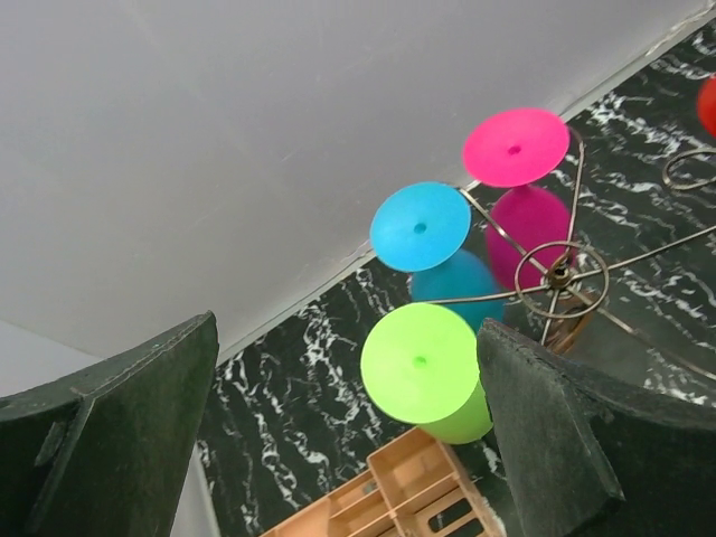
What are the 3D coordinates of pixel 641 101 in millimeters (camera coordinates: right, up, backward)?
(465, 271, -691)

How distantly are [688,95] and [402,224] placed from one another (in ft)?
2.062

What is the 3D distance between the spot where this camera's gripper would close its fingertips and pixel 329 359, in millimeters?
551

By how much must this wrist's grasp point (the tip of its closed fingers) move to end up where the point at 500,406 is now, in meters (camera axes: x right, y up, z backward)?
(0.045, -0.019, 0.025)

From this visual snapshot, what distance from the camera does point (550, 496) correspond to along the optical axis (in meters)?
0.093

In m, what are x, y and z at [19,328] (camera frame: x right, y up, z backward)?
(-0.439, -0.076, -0.576)

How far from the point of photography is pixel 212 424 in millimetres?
712

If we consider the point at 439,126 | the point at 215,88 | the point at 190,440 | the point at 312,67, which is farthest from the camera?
the point at 439,126

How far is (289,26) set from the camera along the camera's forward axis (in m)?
0.485

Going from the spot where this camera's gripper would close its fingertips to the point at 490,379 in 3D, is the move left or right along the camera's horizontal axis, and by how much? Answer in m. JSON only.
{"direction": "right", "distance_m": 0.045}

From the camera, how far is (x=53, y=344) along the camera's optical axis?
2.004 feet

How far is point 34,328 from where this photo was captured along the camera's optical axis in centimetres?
59.0

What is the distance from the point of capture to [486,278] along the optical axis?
0.383 m

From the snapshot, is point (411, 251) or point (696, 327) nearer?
point (411, 251)

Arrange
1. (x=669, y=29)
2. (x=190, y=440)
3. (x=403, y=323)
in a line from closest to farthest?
(x=190, y=440)
(x=403, y=323)
(x=669, y=29)

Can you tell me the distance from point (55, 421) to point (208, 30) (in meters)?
0.485

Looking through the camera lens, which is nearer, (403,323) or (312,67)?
(403,323)

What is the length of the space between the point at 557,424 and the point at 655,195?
2.177ft

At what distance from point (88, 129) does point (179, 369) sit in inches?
17.88

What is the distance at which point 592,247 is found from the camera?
0.609 m

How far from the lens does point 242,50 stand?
0.482 m

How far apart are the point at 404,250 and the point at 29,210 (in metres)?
0.440

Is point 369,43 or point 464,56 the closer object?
point 369,43

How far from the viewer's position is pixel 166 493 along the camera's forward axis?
0.359ft

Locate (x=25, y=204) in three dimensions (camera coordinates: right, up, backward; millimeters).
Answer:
(-362, 75, -483)

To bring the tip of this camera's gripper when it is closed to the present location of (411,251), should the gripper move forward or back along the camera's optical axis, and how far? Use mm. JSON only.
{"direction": "forward", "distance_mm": 167}

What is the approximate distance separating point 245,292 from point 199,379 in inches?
23.67
